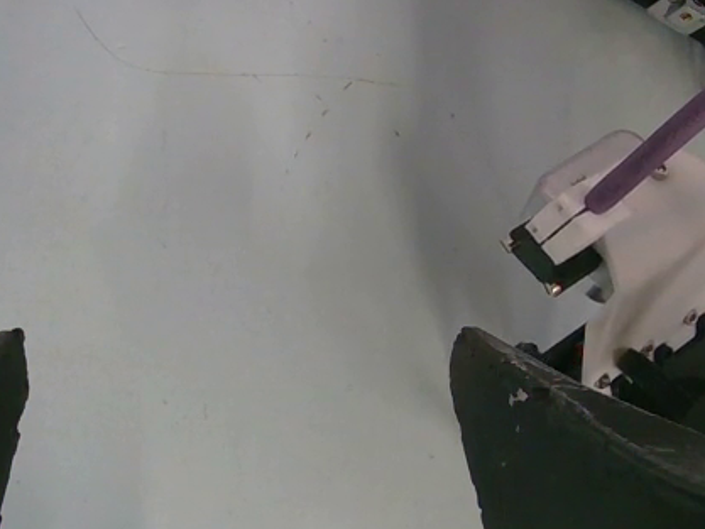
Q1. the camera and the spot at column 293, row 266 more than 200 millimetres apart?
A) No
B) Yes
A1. B

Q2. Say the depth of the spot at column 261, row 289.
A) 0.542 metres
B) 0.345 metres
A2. B

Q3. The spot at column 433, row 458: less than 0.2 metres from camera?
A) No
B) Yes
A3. A

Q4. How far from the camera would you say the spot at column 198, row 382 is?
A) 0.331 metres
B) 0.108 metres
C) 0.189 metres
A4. A

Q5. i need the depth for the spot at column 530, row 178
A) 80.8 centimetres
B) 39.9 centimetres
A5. B

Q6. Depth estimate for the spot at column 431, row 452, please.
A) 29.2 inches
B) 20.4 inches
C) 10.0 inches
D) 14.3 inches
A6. D

